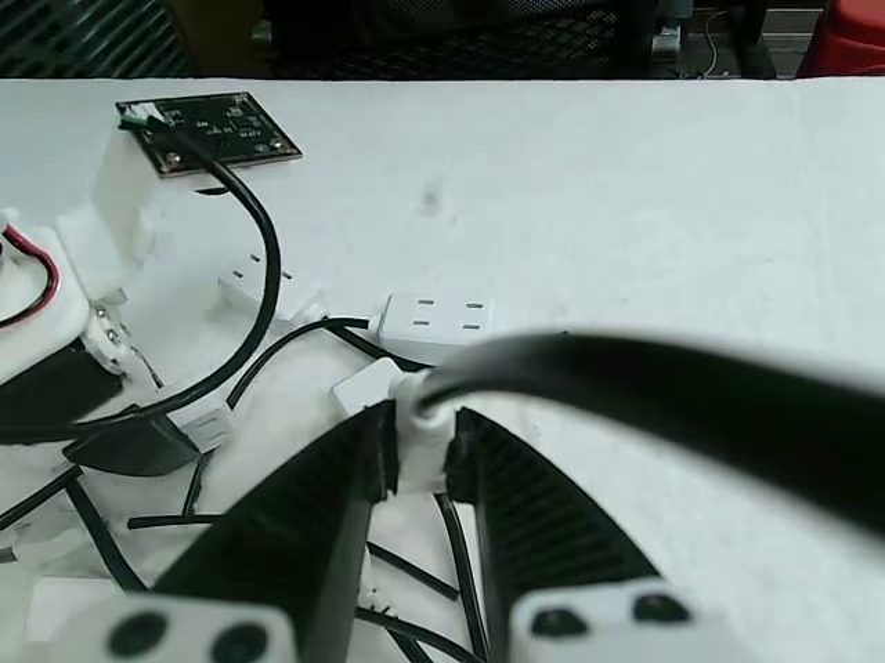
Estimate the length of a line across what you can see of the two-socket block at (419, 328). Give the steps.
Actual span ≈ 5.0 cm
Opposite edges: (376, 327), (490, 331)
Span in pixels = √((490 - 376)² + (331 - 327)²) = 114 px
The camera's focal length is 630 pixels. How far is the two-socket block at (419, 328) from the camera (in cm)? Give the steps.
Distance from the camera = focal length · actual span / span in pixels = 630 · 5.0 / 114 = 27.6 cm
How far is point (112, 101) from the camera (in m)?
0.48
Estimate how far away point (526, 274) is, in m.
0.31
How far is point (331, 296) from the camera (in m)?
0.31
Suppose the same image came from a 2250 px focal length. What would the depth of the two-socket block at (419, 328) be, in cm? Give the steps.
Distance from the camera = focal length · actual span / span in pixels = 2250 · 5.0 / 114 = 98.7 cm
